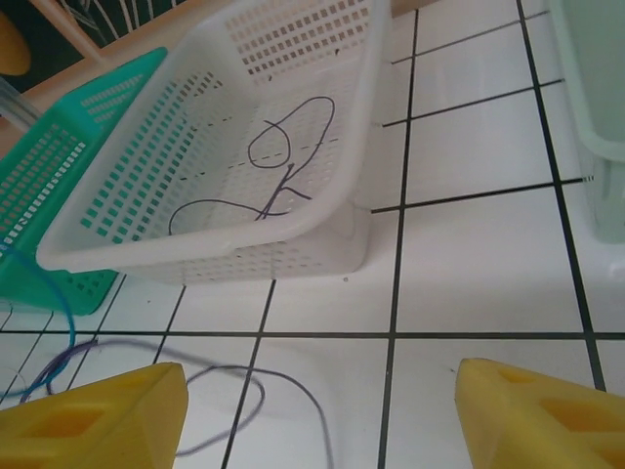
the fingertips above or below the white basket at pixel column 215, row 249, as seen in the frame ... below
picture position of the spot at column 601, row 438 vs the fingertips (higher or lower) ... lower
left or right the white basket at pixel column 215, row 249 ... left
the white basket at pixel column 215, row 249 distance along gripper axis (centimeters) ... 10
